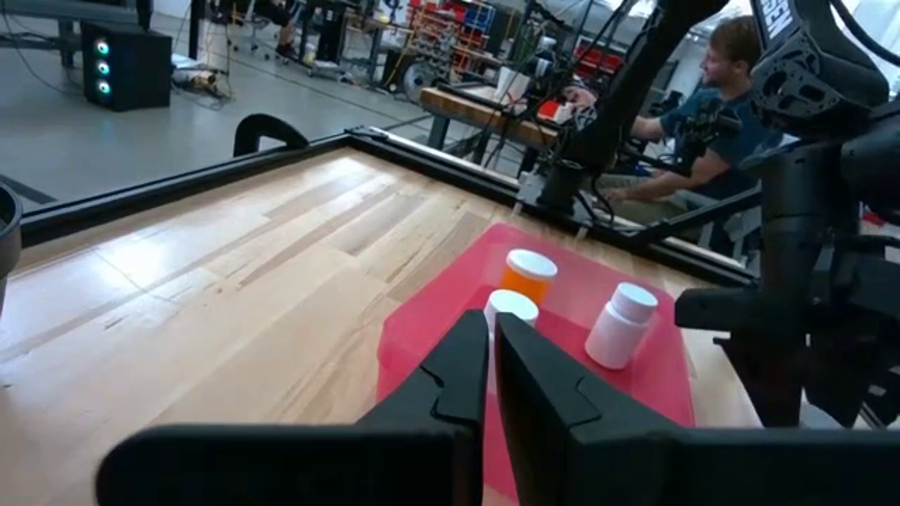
Tell me: which way should the gripper move sideways to line up with the white cap at [526, 262], left or right?
(A) right
(B) left
=> (A) right
Considering the location of the white bottle at [620, 329], what displacement along the camera's left/right, up/down and forward/back would the white cap at [526, 262] need to reach it?
(A) left by 3.1 inches / down by 2.3 inches / back by 0.2 inches
(B) right by 3.1 inches / down by 2.3 inches / back by 0.2 inches
(C) left by 3.1 inches / up by 2.3 inches / back by 0.2 inches
(D) right by 3.1 inches / up by 2.3 inches / back by 0.2 inches
=> (B) right by 3.1 inches / down by 2.3 inches / back by 0.2 inches
